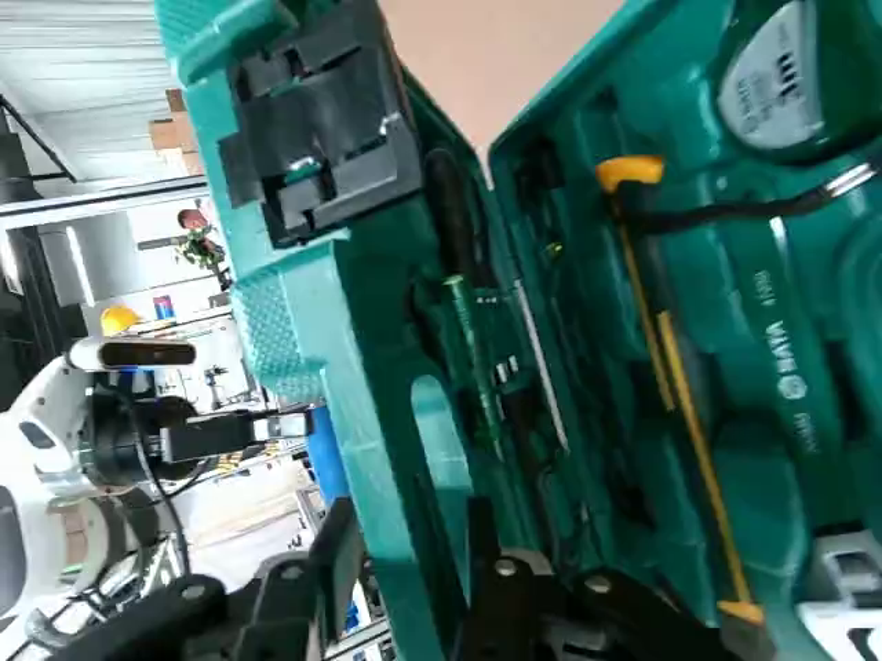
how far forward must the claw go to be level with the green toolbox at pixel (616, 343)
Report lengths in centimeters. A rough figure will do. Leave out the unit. 15
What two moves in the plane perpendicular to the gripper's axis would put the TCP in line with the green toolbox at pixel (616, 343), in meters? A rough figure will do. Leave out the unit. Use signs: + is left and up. -0.11, 0.03
